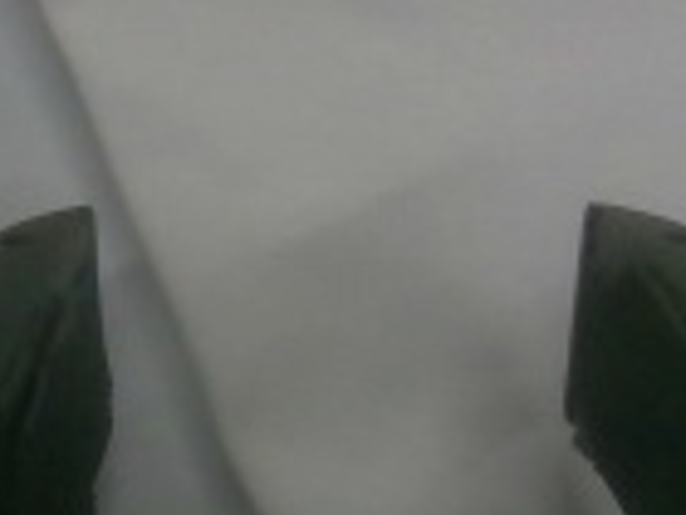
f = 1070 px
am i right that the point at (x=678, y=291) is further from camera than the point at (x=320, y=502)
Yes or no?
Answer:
No
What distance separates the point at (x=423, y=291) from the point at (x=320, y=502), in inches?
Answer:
1.0
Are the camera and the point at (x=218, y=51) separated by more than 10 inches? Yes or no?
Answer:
No
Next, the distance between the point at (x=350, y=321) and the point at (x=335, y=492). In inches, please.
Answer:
0.7
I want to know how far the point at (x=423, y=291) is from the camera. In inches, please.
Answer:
4.7
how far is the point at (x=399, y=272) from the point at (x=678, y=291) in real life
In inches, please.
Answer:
1.7
